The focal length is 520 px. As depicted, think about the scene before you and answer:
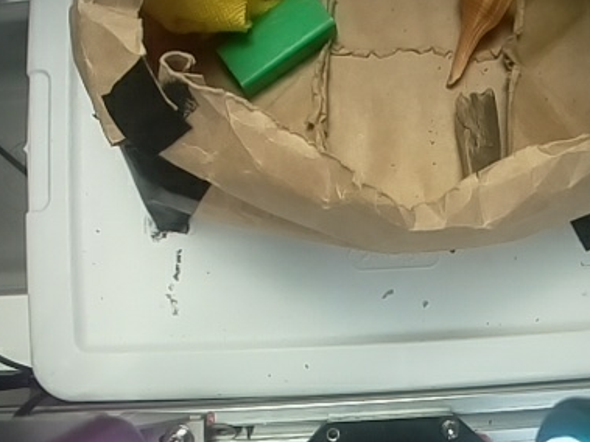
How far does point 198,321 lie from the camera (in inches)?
11.27

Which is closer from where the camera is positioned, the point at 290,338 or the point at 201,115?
the point at 201,115

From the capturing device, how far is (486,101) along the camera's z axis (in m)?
0.278

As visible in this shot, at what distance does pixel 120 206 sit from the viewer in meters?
0.300

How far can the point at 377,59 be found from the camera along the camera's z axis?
0.299m

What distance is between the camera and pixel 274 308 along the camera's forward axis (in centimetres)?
28.3

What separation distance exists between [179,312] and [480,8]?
9.16 inches

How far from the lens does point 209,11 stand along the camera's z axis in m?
0.266

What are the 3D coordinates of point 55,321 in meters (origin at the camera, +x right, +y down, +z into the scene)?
(-0.137, 0.056, 0.292)

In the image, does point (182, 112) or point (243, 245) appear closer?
point (182, 112)

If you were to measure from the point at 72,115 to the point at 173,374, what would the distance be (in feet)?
0.530

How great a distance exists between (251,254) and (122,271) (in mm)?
74

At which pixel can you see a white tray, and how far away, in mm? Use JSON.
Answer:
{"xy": [400, 322], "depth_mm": 276}

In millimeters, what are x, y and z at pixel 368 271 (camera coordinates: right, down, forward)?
(40, 28, 281)

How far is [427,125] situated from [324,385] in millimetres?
156

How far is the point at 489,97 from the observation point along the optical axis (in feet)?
0.914

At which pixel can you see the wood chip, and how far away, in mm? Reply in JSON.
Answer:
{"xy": [480, 133], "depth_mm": 273}

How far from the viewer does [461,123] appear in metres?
0.281
